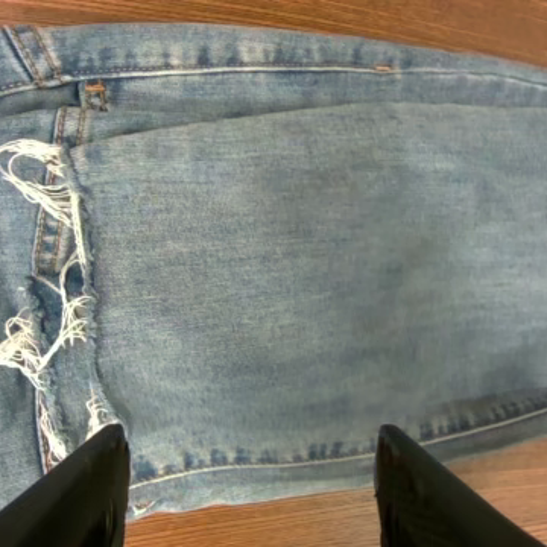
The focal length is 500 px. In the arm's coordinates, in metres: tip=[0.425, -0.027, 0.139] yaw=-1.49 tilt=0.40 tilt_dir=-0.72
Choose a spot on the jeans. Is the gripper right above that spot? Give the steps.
Jeans: pixel (287, 240)
Spot straight below the gripper: (164, 291)
Error right in the image ≈ 0.061 m
Error up in the image ≈ 0.023 m
Image right, in the arm's axes = (cos(yaw), sin(yaw)) = (cos(-1.49), sin(-1.49)) = (0.081, -0.997)
Image up, in the arm's axes = (-sin(yaw), cos(yaw)) = (0.997, 0.081)
Move = error right × image right + error up × image up = 0.061 × (0.081, -0.997) + 0.023 × (0.997, 0.081) = (0.028, -0.059) m
Goal = tip + move = (0.425, -0.027) + (0.028, -0.059) = (0.453, -0.086) m
Distance to move = √(0.028² + (-0.059)²) = 0.065 m
Lined up (within 0.02 m)? 0.065 ≥ 0.02, so no
